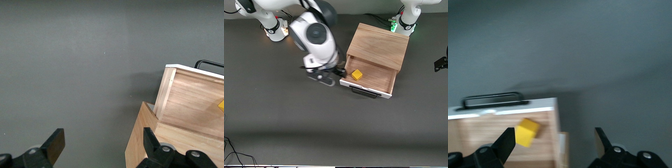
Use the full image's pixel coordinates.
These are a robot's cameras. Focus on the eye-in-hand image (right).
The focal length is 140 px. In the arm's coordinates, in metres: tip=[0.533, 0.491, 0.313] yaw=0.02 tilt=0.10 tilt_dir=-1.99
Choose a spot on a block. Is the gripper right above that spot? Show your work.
Block: at (526, 131)
Where the gripper would land: (561, 82)
Gap right in the image: about -0.085 m
Gap up in the image: about -0.103 m
Image right, in the arm's axes = (cos(yaw), sin(yaw)) = (cos(0.02), sin(0.02)) = (1.000, 0.020)
Image up, in the arm's axes = (-sin(yaw), cos(yaw)) = (-0.020, 1.000)
Move = gap right * image right + gap up * image up = -0.085 * (1.000, 0.020) + (-0.103) * (-0.020, 1.000) = (-0.083, -0.105) m
Goal = tip + move = (0.533, 0.491) + (-0.083, -0.105) = (0.450, 0.386) m
Distance to move = sqrt((-0.083)^2 + (-0.105)^2) = 0.134 m
Lined up (within 0.02 m)? 0.134 >= 0.02, so no
